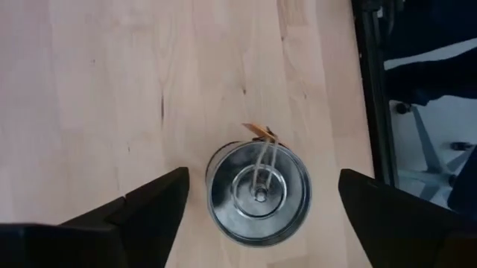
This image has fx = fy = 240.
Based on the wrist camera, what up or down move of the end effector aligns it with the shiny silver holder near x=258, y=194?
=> The vertical component of the shiny silver holder near x=258, y=194's offset from the gripper axis, in the wrist image, is 4.4 centimetres down.
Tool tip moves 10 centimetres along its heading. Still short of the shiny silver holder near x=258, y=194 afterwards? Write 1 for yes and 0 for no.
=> 0
